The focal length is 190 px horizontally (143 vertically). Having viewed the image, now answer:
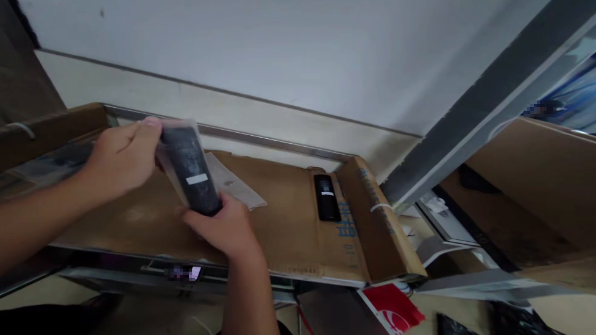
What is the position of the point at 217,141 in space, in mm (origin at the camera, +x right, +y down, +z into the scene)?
(-203, -86, 460)

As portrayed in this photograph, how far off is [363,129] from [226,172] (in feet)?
1.126

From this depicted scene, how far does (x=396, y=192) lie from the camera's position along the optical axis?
40.1 centimetres

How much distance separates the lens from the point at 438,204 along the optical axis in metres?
0.469

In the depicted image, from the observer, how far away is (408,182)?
382 millimetres

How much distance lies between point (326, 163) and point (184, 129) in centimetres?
39.1

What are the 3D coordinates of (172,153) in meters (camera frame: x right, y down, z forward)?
(-0.157, -0.023, 0.224)

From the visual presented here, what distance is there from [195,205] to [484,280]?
1154 mm

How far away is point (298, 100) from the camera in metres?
0.414

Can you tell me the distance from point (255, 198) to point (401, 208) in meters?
0.296

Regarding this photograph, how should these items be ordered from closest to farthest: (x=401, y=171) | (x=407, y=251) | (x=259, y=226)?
1. (x=407, y=251)
2. (x=259, y=226)
3. (x=401, y=171)

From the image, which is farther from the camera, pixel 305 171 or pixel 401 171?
pixel 305 171

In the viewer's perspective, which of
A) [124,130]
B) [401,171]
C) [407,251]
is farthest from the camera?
[401,171]

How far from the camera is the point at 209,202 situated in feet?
0.847

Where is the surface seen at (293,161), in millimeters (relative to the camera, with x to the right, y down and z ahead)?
(-14, -21, 529)

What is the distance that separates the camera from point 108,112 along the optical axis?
38.3 cm

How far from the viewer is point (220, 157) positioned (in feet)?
1.572

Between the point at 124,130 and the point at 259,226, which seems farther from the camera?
the point at 259,226

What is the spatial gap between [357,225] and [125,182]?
1.234ft

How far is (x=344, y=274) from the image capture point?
0.999ft

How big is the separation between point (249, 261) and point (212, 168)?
27.7 cm

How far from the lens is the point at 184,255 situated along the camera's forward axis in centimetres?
26.0
